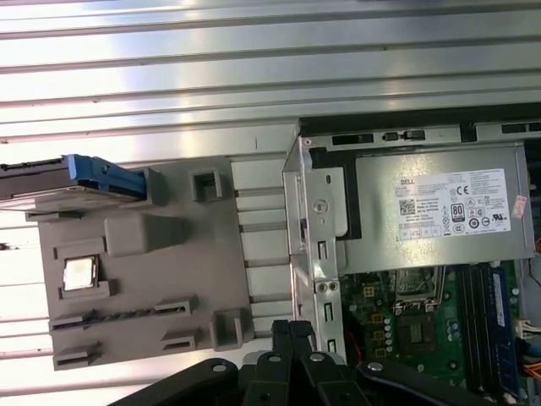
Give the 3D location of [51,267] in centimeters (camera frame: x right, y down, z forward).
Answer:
(-23.8, 6.5, 36.2)

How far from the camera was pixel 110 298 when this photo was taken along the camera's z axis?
14.27 inches

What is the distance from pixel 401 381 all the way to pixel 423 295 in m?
0.286

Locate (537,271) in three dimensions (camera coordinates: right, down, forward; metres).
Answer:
(0.298, 0.071, 0.368)

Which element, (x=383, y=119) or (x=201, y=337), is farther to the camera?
(x=201, y=337)

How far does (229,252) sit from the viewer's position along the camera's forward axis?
37.0cm

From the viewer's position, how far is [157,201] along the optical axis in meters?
0.346

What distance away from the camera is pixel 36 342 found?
0.367m

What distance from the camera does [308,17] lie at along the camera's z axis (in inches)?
15.29

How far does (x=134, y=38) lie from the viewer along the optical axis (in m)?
0.382

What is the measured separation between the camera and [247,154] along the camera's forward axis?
38.0 centimetres

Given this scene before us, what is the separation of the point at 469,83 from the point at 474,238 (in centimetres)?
25.8

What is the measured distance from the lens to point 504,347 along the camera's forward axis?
341 mm

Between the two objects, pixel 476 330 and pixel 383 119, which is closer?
pixel 383 119

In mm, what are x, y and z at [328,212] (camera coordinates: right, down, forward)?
(37, 3, 208)

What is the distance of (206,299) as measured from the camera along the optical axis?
0.366m

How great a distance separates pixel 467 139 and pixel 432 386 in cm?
17.4

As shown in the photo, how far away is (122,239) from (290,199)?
0.189 m

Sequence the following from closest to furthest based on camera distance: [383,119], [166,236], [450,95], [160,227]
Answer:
1. [383,119]
2. [160,227]
3. [166,236]
4. [450,95]

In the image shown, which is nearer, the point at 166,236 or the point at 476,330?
the point at 166,236

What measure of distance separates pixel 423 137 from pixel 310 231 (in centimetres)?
9.6

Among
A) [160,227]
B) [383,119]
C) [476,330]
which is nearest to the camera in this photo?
[383,119]
